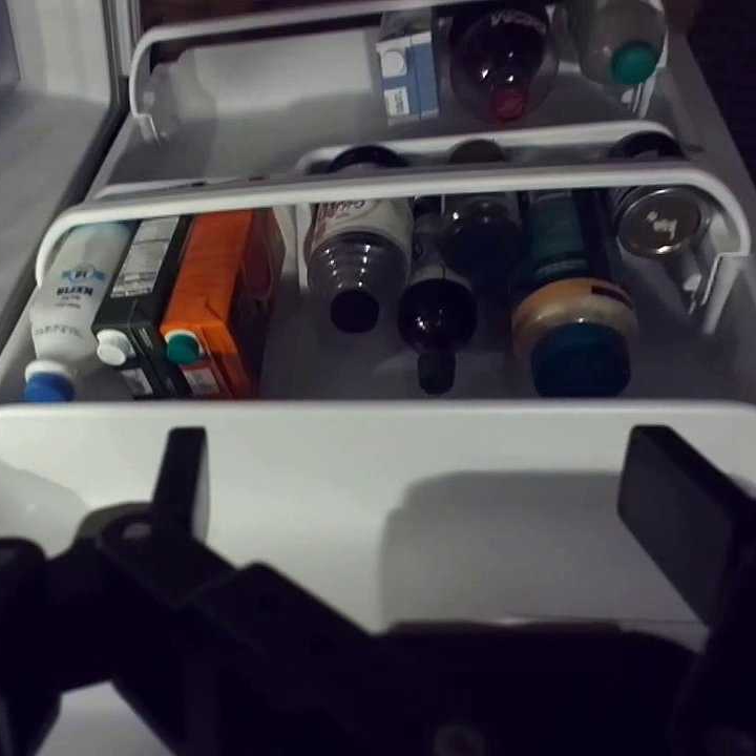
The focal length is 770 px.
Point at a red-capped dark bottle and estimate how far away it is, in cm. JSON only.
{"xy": [505, 59], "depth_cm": 80.9}
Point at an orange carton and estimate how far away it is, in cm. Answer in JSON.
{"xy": [215, 321], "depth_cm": 61.5}
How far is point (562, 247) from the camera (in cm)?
62.7
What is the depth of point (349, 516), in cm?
58.6
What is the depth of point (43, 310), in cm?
66.7
